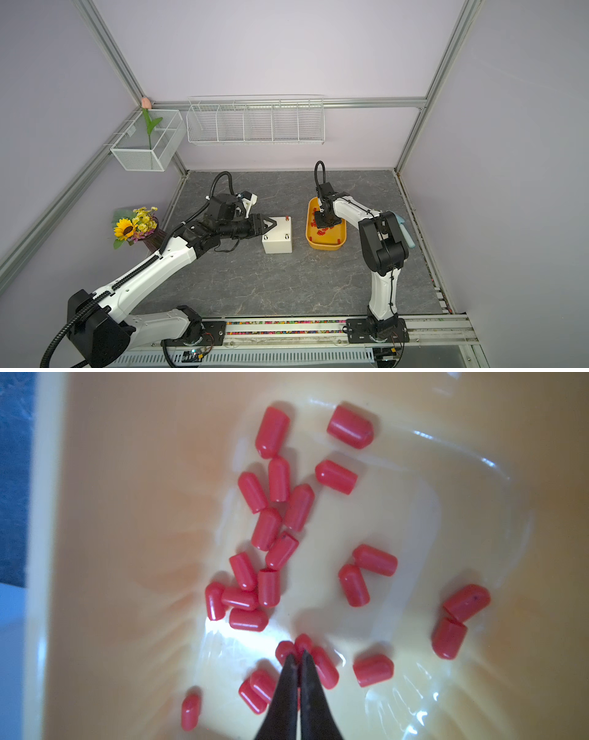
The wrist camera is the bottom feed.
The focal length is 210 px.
The distance from the camera to the sleeves located at 267,524 comes out to 9.7 cm.
To be in line with the sleeves located at 267,524, the fingertips should slide 1.4 cm to the left.
To point right at the sleeves located at 267,524, the image-frame shift for the gripper is up.
